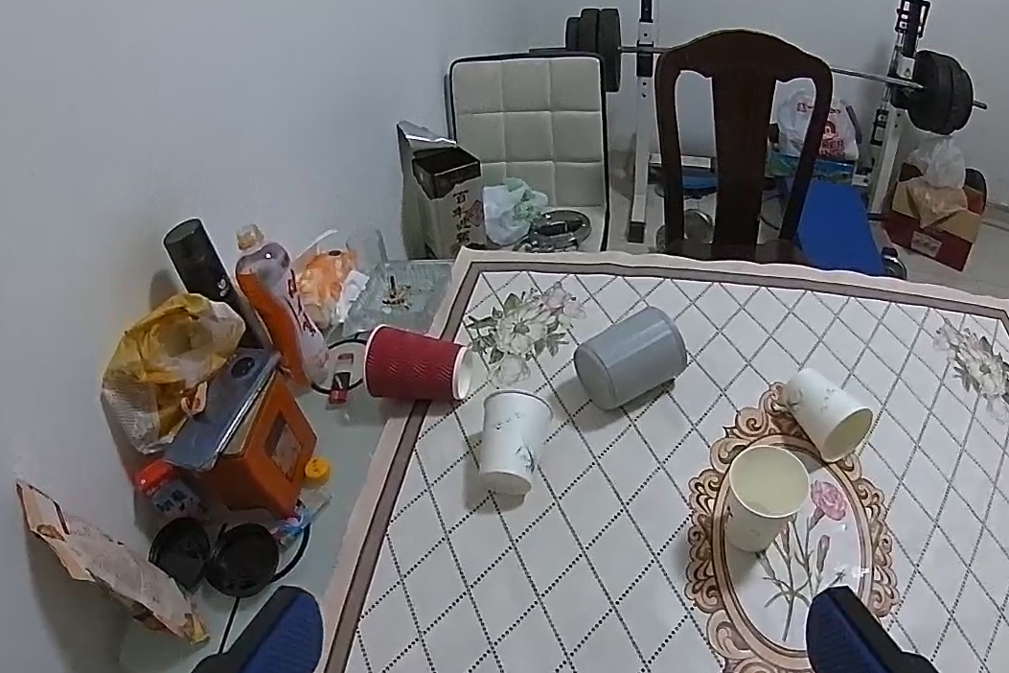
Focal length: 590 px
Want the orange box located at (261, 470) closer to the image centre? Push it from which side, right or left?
left
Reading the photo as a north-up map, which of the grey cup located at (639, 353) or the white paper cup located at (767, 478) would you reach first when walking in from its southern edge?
the white paper cup
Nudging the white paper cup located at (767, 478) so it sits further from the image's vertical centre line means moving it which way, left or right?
right
